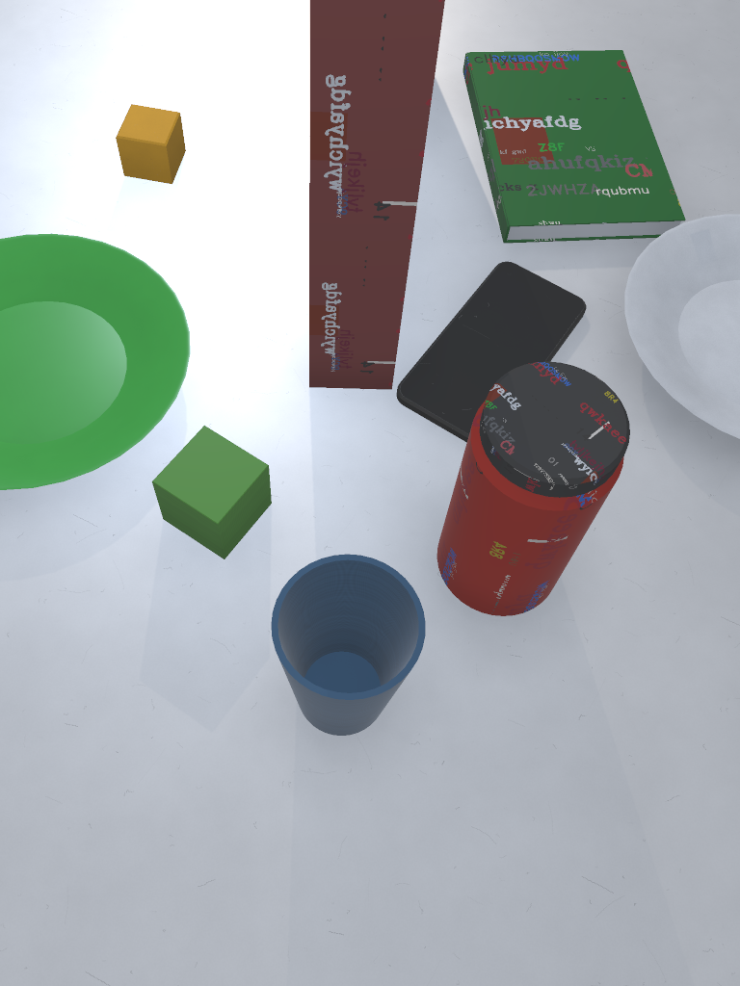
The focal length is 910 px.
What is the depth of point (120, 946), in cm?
42.6
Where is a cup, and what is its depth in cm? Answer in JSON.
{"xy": [347, 639], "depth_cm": 48.6}
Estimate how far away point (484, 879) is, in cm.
44.9
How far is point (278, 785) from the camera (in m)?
0.465
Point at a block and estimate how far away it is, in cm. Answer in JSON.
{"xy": [213, 491], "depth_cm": 49.4}
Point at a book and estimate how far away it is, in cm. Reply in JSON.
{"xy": [568, 146], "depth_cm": 68.7}
